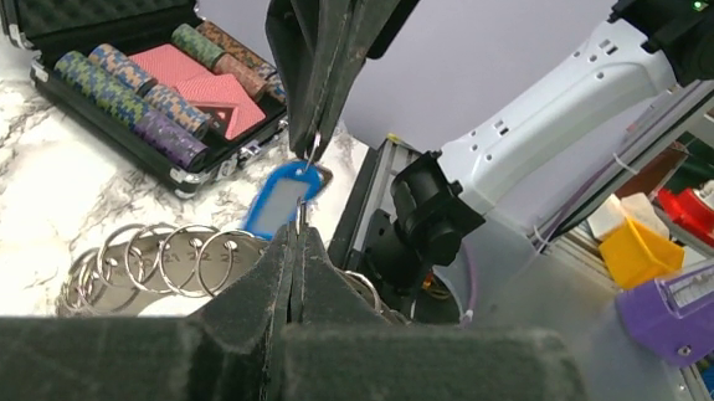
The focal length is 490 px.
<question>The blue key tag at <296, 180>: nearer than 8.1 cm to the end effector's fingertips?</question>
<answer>yes</answer>
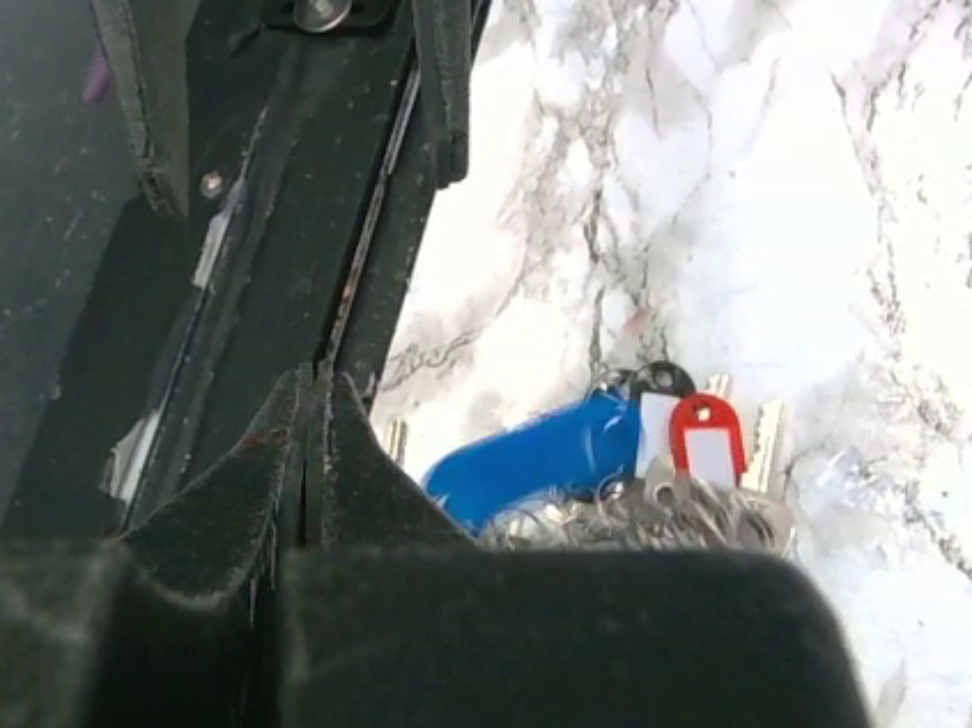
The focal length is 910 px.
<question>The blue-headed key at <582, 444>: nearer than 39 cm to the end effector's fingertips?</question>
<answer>yes</answer>
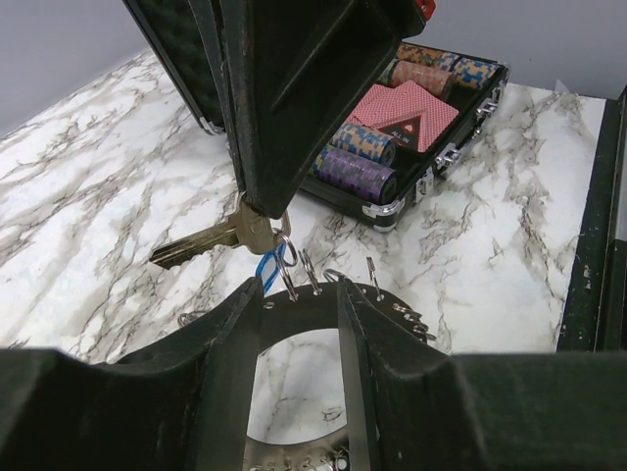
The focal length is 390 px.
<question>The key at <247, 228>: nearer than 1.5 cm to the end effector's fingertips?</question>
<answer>no</answer>
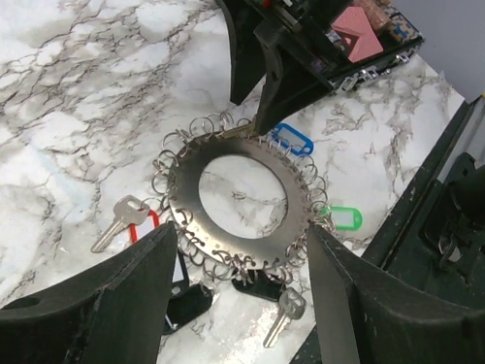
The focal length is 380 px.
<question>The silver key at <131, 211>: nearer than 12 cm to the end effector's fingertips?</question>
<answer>no</answer>
